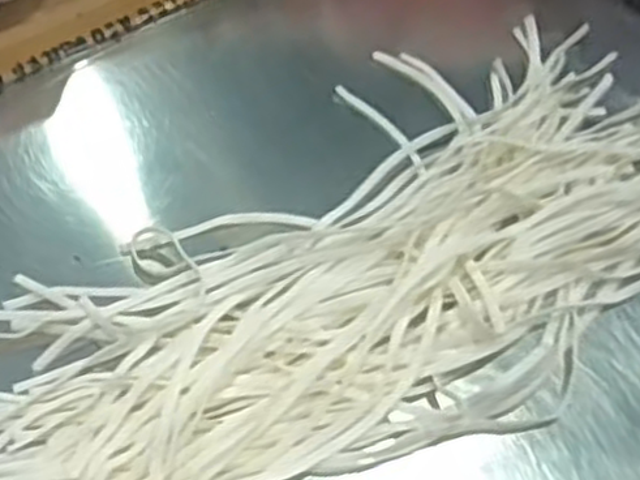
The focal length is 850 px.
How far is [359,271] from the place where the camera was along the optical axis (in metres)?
0.514

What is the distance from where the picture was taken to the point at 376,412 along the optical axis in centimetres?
46.4

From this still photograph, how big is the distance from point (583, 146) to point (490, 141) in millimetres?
56

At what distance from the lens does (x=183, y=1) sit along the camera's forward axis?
65.5cm

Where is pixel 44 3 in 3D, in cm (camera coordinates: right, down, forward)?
(-21.0, -18.3, 63.5)

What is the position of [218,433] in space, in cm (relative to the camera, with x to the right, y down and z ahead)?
(-5.2, 9.8, 43.2)

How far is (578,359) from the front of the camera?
0.512 meters

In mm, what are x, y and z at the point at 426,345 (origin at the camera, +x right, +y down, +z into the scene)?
(51, 57, 489)

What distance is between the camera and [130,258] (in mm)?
504

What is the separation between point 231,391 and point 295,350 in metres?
0.044

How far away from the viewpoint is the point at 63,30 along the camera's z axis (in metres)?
0.618

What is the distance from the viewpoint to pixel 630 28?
0.712m

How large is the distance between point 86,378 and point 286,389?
0.347 ft

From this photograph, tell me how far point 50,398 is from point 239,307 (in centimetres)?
12.0

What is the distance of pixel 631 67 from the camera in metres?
0.710

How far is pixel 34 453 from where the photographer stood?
416 millimetres

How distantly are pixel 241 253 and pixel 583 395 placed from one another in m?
0.192
